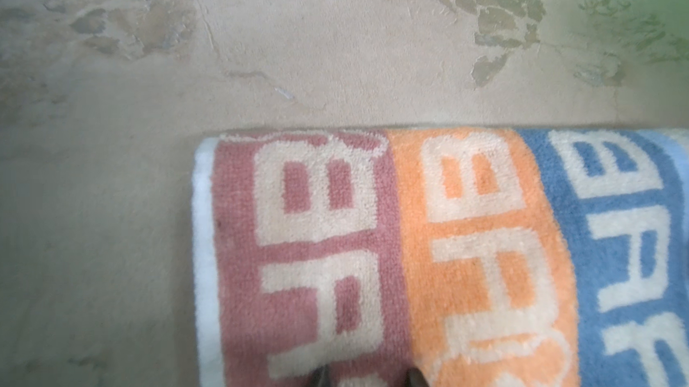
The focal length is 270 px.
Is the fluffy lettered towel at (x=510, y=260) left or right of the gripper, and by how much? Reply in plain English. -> To be in line with the fluffy lettered towel, the fingertips should slide 0.055 m right.
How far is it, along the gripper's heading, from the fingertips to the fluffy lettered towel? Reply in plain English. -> Looking down the gripper's axis, the fingertips are behind the fluffy lettered towel by 0.020 m.
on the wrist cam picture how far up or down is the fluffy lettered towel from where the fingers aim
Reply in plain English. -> In the tool frame, the fluffy lettered towel's up/down displacement from the approach line is 0.022 m up.
